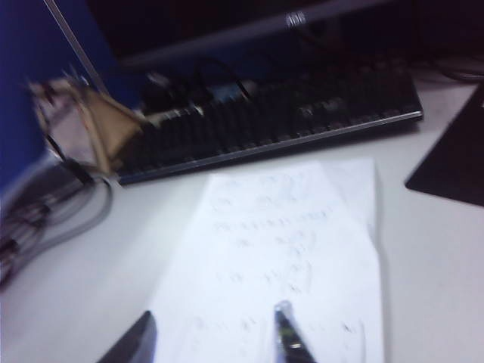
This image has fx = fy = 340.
Q: What's the straight-line gap from fingertip to the paper at pixel (274, 236) (inches)? Number only.
A: 10.0
